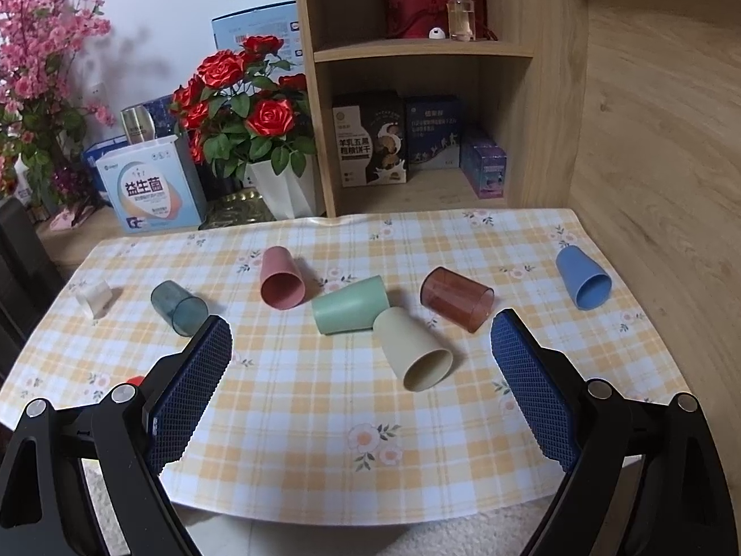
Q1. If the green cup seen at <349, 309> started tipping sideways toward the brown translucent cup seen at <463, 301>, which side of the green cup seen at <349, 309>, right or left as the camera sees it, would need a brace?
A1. right

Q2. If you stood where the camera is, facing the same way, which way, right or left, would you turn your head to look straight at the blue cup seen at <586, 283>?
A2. right

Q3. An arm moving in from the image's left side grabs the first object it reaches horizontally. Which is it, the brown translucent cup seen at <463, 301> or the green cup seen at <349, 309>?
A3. the green cup

